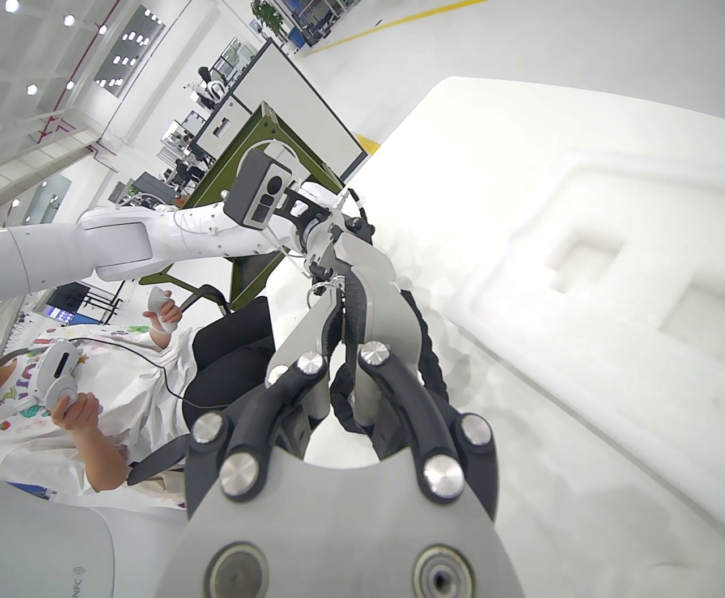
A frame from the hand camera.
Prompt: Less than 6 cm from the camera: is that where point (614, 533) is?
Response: No

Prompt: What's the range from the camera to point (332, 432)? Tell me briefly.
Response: 35 cm or so.

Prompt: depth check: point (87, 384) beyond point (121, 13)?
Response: No

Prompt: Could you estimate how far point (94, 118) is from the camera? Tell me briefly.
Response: Approximately 476 cm.

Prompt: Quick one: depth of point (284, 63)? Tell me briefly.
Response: I'd estimate 148 cm.

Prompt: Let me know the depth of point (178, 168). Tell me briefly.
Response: 493 cm.

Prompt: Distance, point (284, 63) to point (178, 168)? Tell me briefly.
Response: Somewhere around 455 cm.

